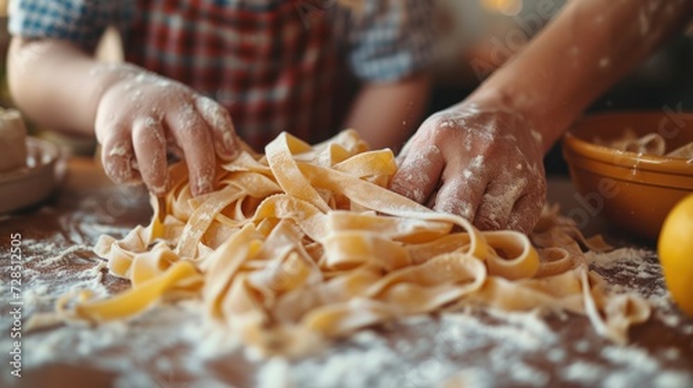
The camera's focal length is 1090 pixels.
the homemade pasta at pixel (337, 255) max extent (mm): 330
